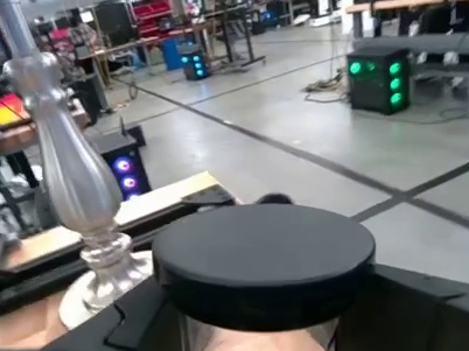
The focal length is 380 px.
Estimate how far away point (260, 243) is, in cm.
8.4
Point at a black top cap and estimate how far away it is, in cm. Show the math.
Pixel: (261, 266)
Opposite edges: (154, 267), (370, 267)
Span in the image = 370 - 154 = 216 px
Physical span ≈ 4.5 cm
Distance = focal length * physical span / span in the image = 380 * 4.5 / 216 = 7.9 cm
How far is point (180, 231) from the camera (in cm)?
9.3
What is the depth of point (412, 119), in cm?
288.7
